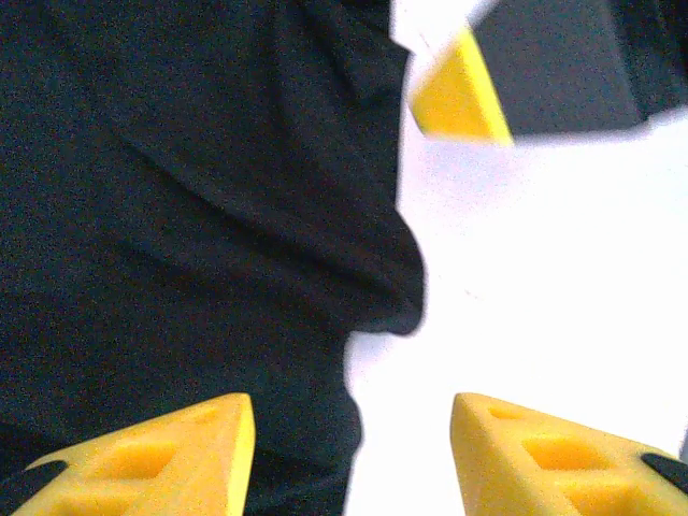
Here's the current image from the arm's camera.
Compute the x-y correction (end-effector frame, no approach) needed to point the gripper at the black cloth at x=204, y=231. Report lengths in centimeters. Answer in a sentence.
The end effector points straight at the black cloth at x=204, y=231 after shifting 6.1 cm left and 0.5 cm up.
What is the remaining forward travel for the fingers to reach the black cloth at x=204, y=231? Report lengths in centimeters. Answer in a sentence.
Along where the gripper points, the separation between its tips and the black cloth at x=204, y=231 is 9.4 cm.
